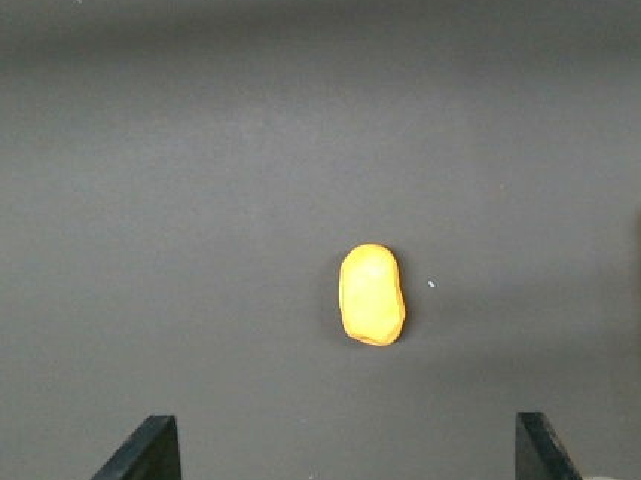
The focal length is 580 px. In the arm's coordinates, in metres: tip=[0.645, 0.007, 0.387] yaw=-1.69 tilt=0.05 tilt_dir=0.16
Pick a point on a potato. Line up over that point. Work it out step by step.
Potato: pixel (374, 294)
Going straight down, the gripper lands at: (380, 289)
Gap right in the picture ≈ -0.005 m
Gap up in the picture ≈ -0.005 m
Picture right, in the arm's axes = (cos(yaw), sin(yaw)) = (cos(-1.69), sin(-1.69)) = (-0.119, -0.993)
Picture up, in the arm's axes = (-sin(yaw), cos(yaw)) = (0.993, -0.119)
Move = gap right × picture right + gap up × picture up = -0.005 × (-0.119, -0.993) + (-0.005) × (0.993, -0.119) = (-0.004, 0.006) m
New position = tip + move = (0.645, 0.007) + (-0.004, 0.006) = (0.641, 0.013) m
Length of the move = √((-0.004)² + 0.006²) = 0.007 m
Already lined up (within 0.02 m)? 0.007 < 0.02, so yes
